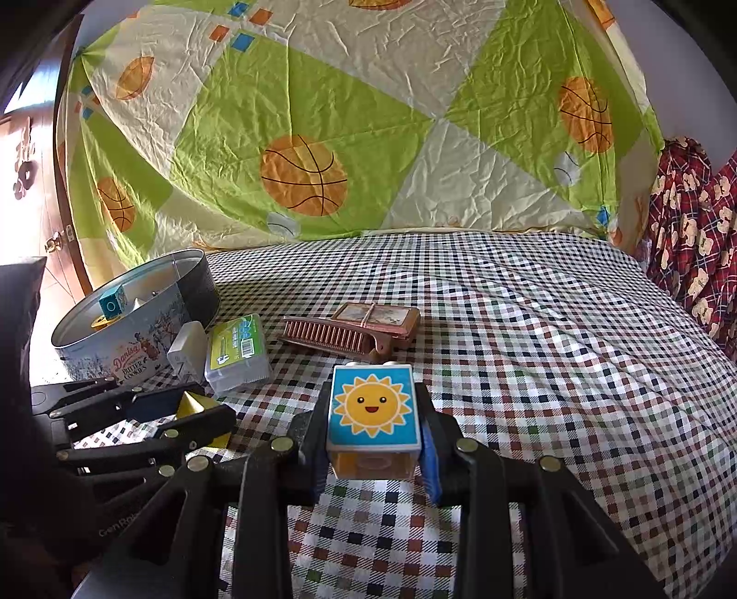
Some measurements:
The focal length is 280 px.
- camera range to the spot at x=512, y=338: 8.7 inches
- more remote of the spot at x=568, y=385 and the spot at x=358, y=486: the spot at x=568, y=385
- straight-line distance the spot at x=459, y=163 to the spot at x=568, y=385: 15.5 inches
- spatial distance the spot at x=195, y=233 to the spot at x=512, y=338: 24.5 inches
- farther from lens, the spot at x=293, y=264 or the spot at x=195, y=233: the spot at x=195, y=233
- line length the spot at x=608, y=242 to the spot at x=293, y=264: 23.1 inches
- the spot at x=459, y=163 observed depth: 16.1 inches
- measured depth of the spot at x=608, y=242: 15.4 inches
